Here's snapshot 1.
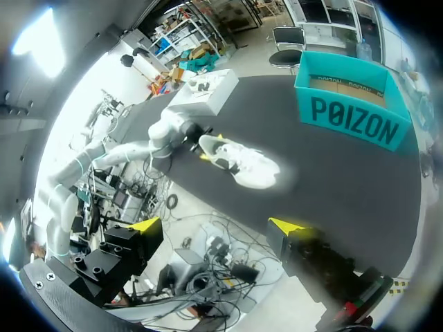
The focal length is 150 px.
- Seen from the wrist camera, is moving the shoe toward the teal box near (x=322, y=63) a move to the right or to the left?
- Right.
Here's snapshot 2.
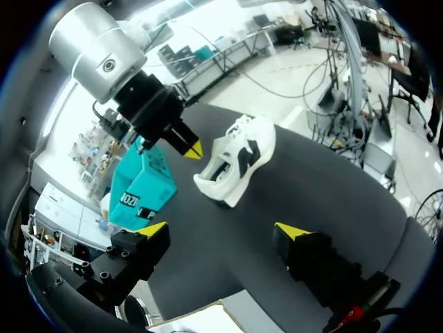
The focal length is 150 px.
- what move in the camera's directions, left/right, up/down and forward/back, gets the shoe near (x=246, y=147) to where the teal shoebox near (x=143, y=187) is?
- Left by 0.322 m; down by 0.111 m; forward by 0.087 m.
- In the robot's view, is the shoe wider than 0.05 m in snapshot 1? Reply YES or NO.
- YES.
